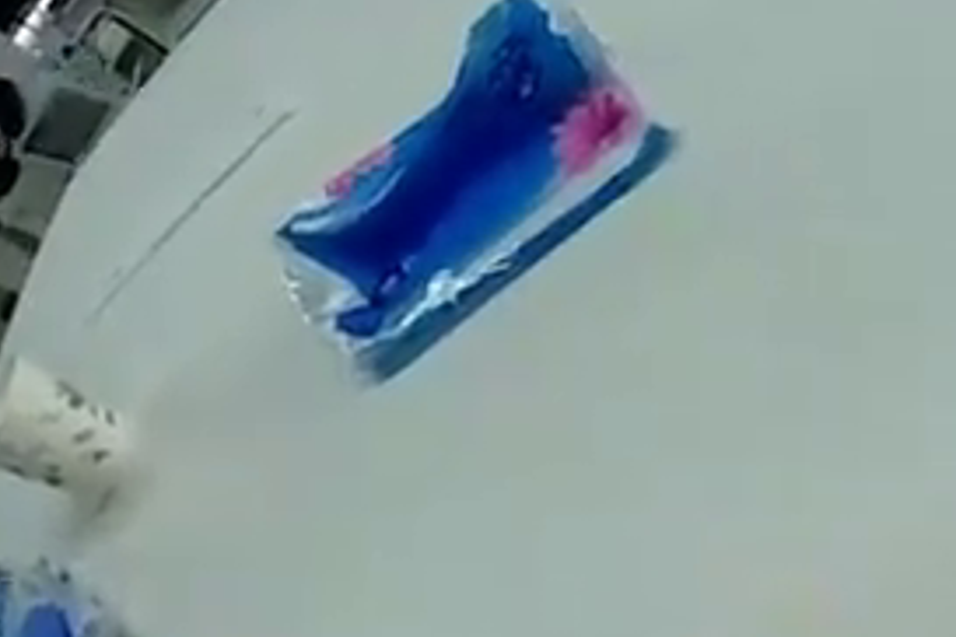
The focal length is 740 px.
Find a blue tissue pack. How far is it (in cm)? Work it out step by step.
Pixel: (541, 138)
Endpoints: (309, 312), (604, 60)
Size in pixels = √((604 − 309)² + (312 − 60)²) = 388 px
Actual size ≈ 13.4 cm
Depth = focal length × actual size / size in pixels = 740 × 13.4 / 388 = 25.6 cm
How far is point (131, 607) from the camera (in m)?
0.31
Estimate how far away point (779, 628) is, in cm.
12.7
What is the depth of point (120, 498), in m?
0.38
